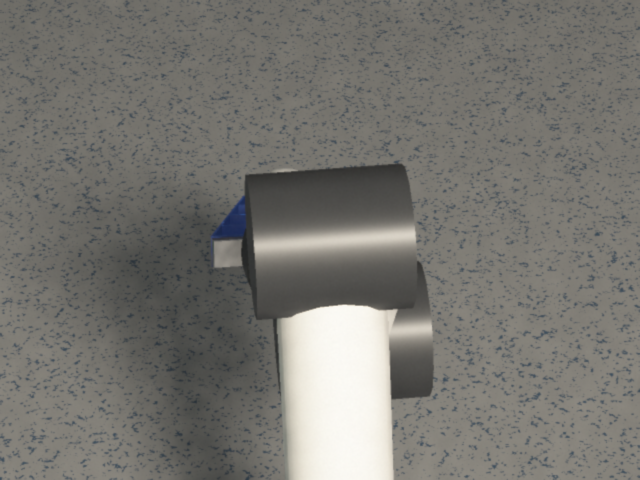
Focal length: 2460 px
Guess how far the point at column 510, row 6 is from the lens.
Approximately 2.2 m.
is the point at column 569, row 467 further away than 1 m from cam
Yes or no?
Yes.
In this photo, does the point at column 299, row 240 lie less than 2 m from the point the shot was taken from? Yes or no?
Yes.
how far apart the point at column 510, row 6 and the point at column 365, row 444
Approximately 1.1 m.
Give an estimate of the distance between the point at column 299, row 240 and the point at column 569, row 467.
Approximately 0.5 m.
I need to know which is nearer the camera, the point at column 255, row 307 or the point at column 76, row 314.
The point at column 255, row 307.
